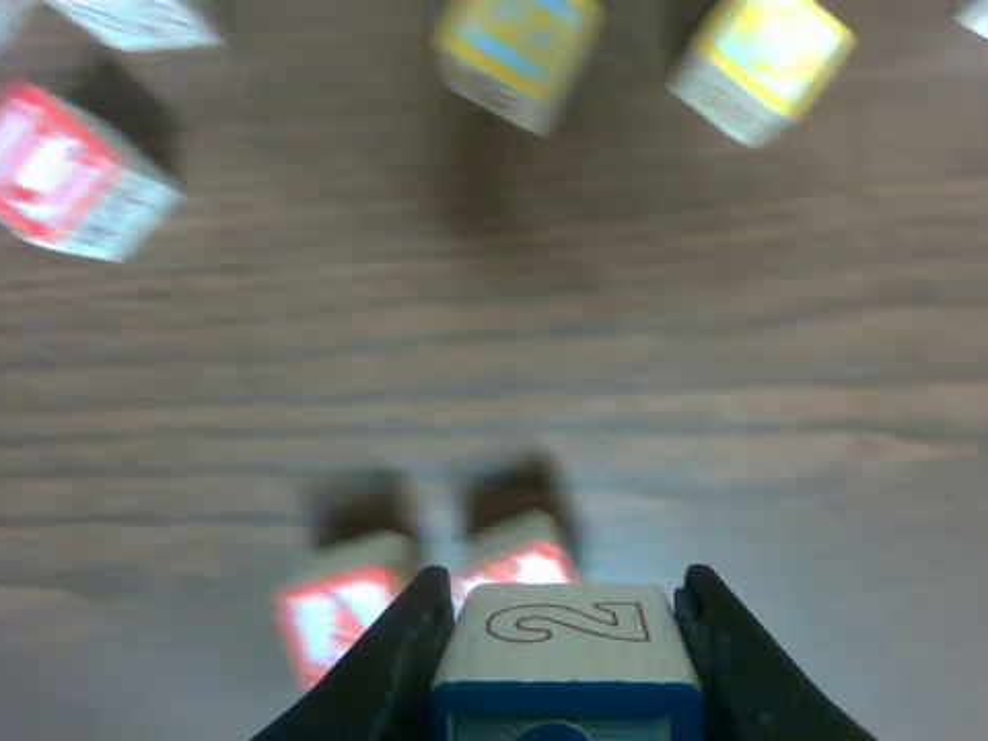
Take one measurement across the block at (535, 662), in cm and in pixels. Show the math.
Physical span: about 2.6 cm
Endpoints: (441, 662), (690, 662)
Span in pixels = 690 - 441 = 249 px
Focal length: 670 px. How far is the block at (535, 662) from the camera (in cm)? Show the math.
Depth = focal length * physical span / span in pixels = 670 * 2.6 / 249 = 7.0 cm
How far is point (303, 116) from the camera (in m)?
0.20
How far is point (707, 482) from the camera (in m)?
0.21
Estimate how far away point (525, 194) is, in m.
0.20
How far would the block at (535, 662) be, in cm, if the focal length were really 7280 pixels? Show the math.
Depth = focal length * physical span / span in pixels = 7280 * 2.6 / 249 = 76.0 cm
